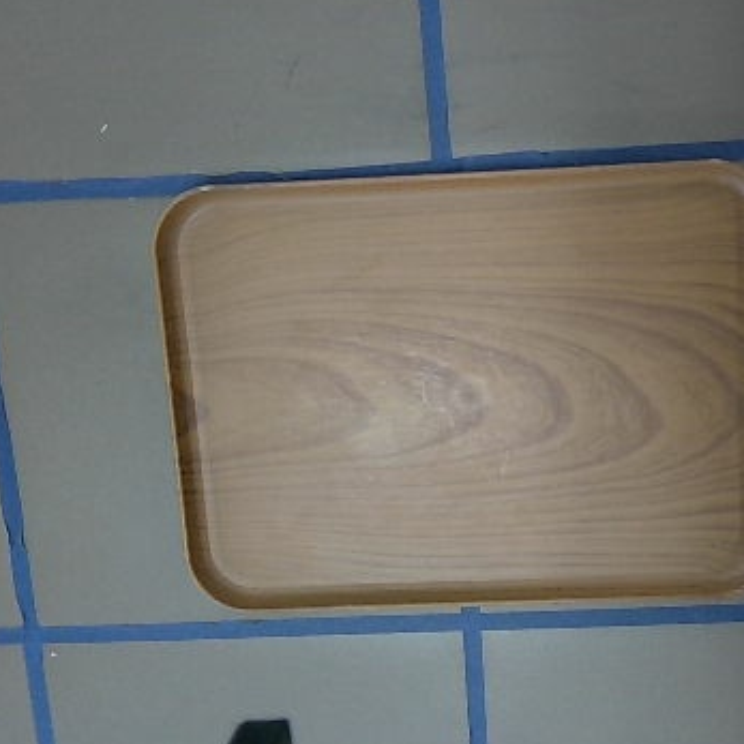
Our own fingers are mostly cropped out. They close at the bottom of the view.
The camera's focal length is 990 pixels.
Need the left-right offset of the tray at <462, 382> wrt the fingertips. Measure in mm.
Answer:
41 mm to the left.
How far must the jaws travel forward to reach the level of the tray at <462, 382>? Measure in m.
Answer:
It's 0.357 m.
